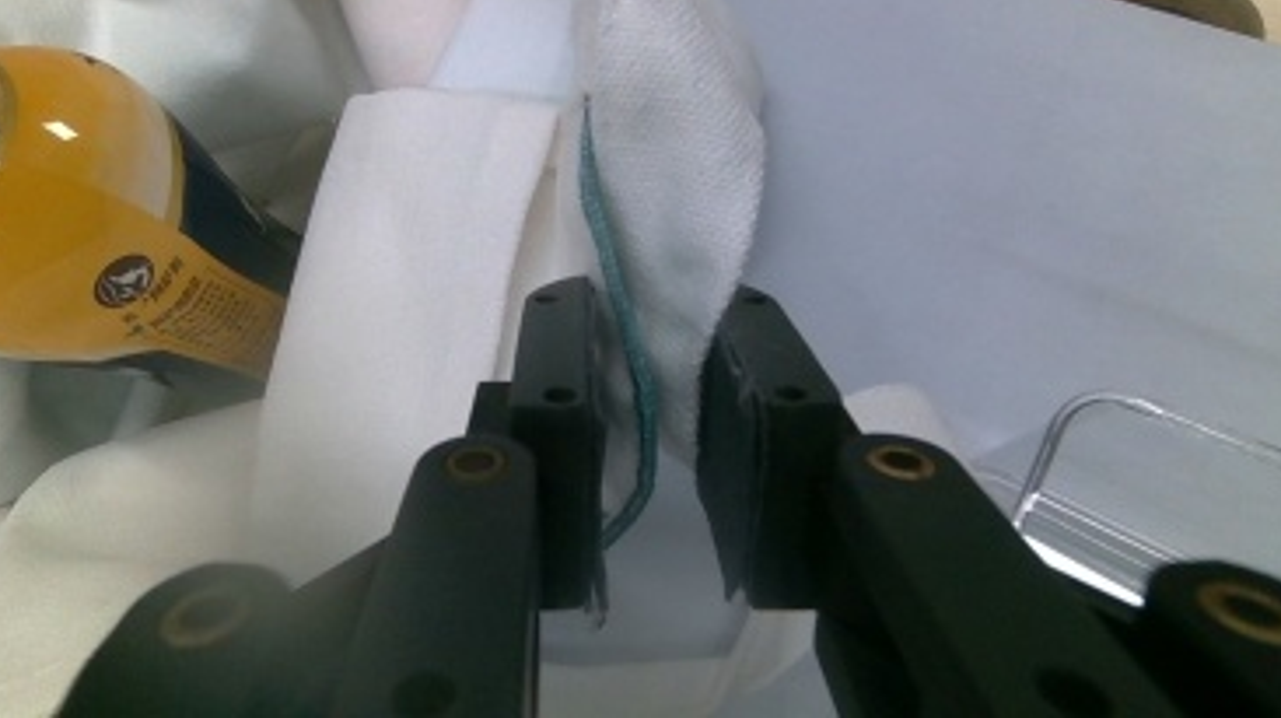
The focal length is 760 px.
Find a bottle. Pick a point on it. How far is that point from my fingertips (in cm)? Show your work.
Where the fingertips would meet: at (639, 355), depth ~ 11.2 cm
Bottle: at (33, 211), depth ~ 12.6 cm
Ahead = object depth - fingertip depth = 12.6 - 11.2 = 1.4 cm
Right of the fingertips ~ -10.0 cm
Down from the fingertips ~ -2.3 cm
Total distance = sqrt(ahead**2 + right**2 + down**2) = sqrt(1.4**2 + (-10.0)**2 + (-2.3)**2) = 10.4 cm
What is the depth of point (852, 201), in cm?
23.9
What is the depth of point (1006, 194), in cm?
23.0
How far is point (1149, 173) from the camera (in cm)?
22.4
